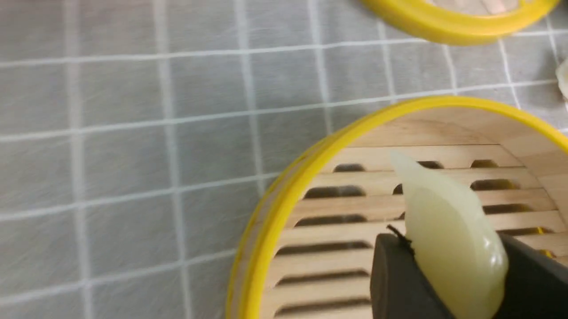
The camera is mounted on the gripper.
Judging by eye, pixel (341, 171) is 0.23 meters from the camera.
The straight-line distance between pixel (105, 112) and pixel (452, 50) is 0.23 meters.
Looking through the camera, pixel (44, 117) is about 0.21 meters away.
As the crow flies, pixel (44, 117) to pixel (282, 163) is 0.13 meters.
